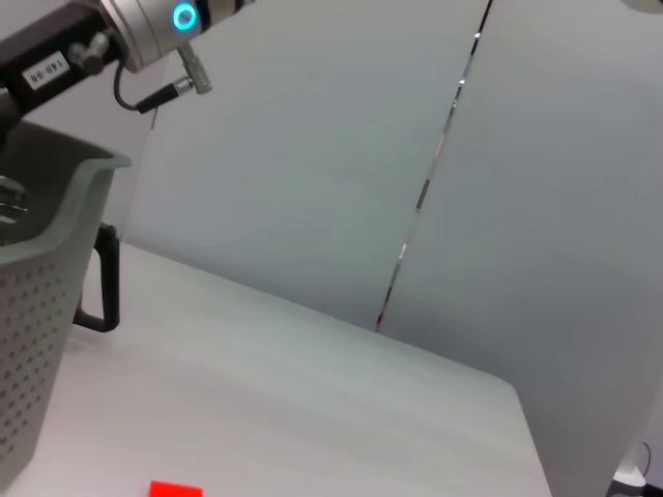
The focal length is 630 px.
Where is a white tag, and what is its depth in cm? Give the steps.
Pixel: (49, 71)
Endpoints: (28, 82), (64, 59)
Span in the image = sqrt((64 - 28)**2 + (82 - 59)**2) = 43 px
Physical span ~ 2.5 cm
Distance = focal length * physical span / span in the image = 630 * 2.5 / 43 = 36.6 cm
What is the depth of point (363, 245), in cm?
88.6
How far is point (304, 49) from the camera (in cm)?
84.1
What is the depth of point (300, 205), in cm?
88.0
